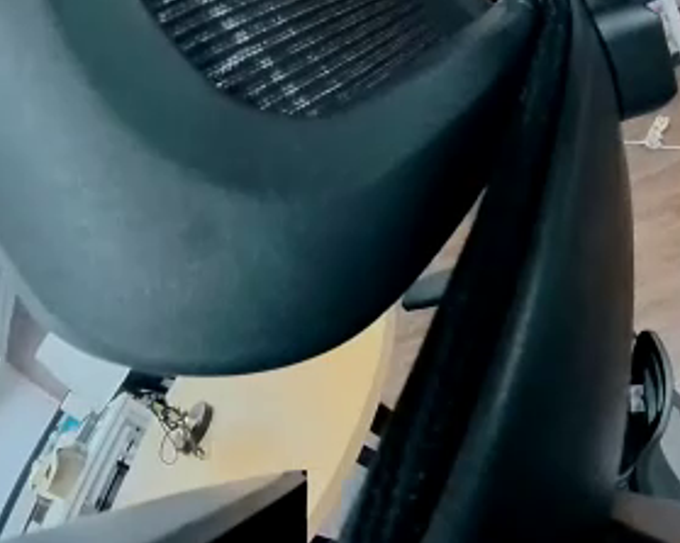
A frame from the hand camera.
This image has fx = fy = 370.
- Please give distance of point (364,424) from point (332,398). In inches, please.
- 3.3 in
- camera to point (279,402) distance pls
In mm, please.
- 657 mm
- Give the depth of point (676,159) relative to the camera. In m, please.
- 1.183 m
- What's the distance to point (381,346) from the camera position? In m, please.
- 0.569 m
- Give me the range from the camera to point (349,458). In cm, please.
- 45.2 cm
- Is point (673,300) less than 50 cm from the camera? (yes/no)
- no
